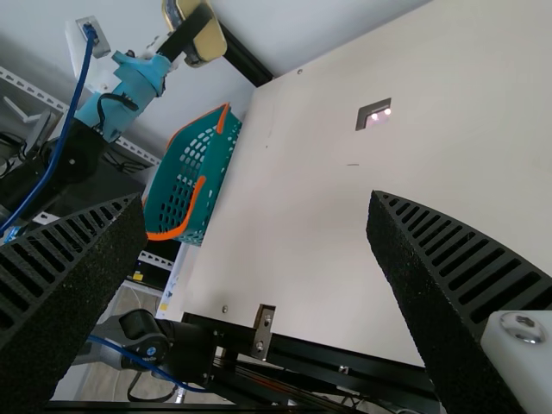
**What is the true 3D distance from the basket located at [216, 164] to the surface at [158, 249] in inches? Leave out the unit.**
30.3

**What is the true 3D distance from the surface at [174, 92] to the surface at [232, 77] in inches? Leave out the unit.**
9.9

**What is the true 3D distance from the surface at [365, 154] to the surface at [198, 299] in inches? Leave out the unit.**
17.1

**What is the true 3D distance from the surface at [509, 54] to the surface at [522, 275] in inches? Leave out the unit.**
20.0

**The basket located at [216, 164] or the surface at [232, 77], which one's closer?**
basket located at [216, 164]

